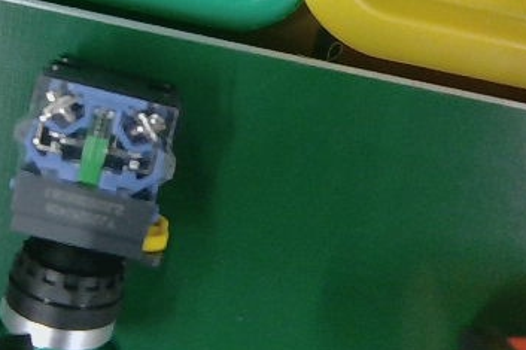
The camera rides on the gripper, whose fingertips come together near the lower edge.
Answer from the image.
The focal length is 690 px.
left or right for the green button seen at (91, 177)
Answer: left
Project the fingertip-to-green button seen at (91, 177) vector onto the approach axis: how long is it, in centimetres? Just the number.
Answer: 0.8
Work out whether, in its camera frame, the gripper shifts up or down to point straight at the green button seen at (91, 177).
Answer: up
